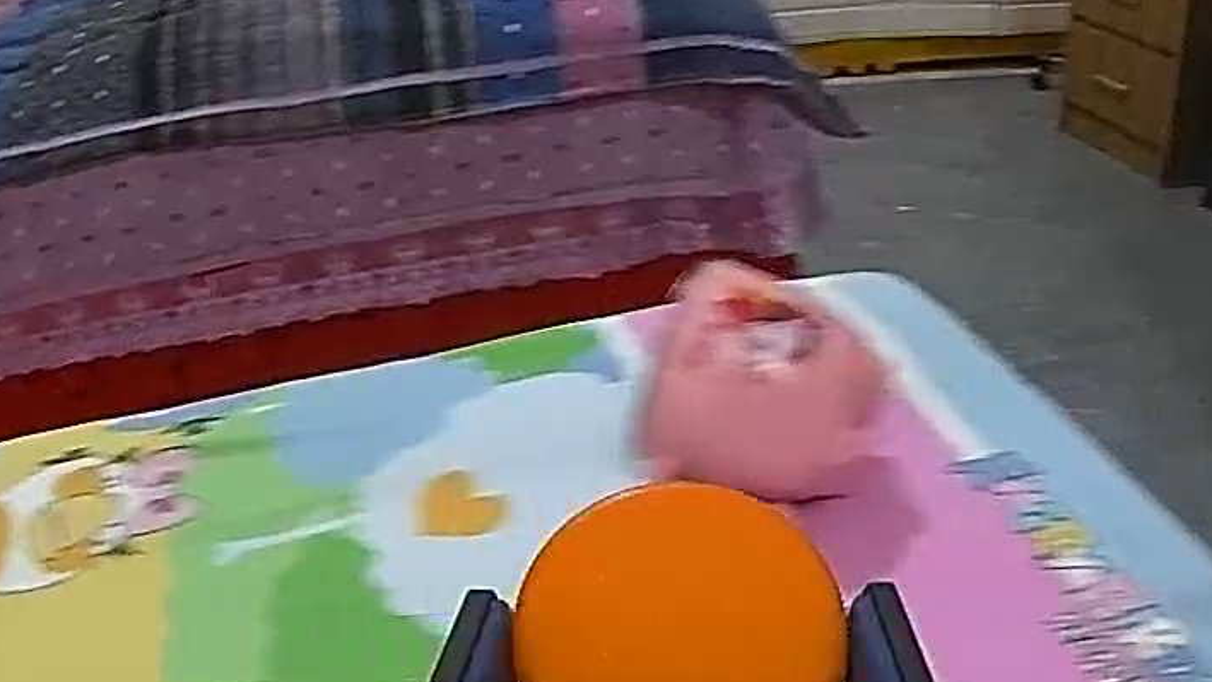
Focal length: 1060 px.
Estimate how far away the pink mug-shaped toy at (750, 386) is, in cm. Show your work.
True span: about 7.6 cm
Edge pixels: (657, 358), (871, 423)
Apparent span = sqrt((871 - 657)^2 + (423 - 358)^2) = 224 px
Distance = focal length * true span / apparent span = 1060 * 7.6 / 224 = 36.0 cm
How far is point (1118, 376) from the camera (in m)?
1.369
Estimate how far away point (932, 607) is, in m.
0.326
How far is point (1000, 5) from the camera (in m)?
2.641
